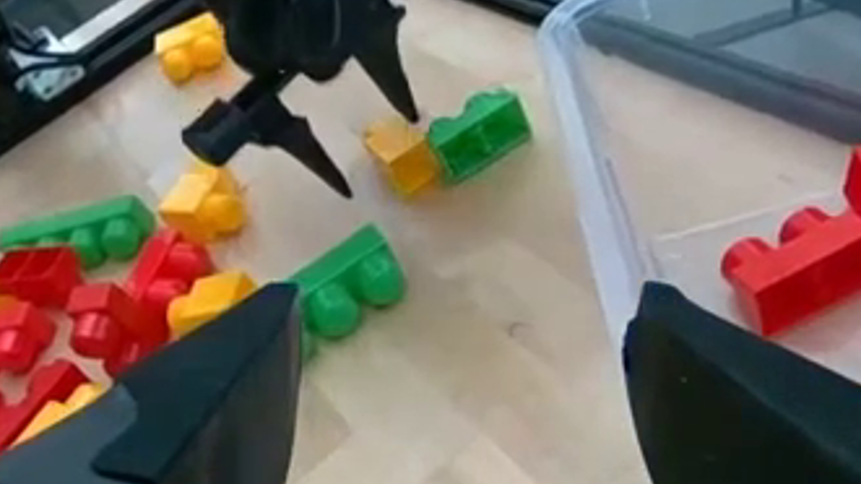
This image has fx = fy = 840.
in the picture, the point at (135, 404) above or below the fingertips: below
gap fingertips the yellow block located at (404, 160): 44.3 centimeters
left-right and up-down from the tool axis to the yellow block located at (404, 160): left 0.2 centimeters / down 13.3 centimeters
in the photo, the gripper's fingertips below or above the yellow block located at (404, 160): below
